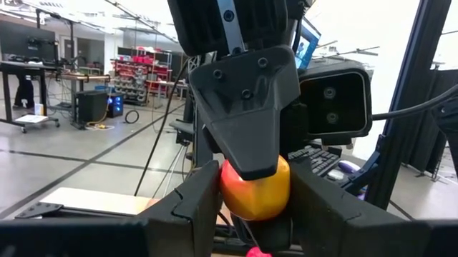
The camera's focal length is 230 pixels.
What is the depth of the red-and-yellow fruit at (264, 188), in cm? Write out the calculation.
Actual size ≈ 2.7 cm
Edges: (221, 192), (290, 186)
Size in the image = √((290 − 221)² + (192 − 186)²) = 69 px
Depth = focal length × actual size / size in the image = 230 × 2.7 / 69 = 9.0 cm
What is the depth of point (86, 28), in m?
4.771
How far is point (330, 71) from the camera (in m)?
0.158
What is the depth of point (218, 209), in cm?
9.7
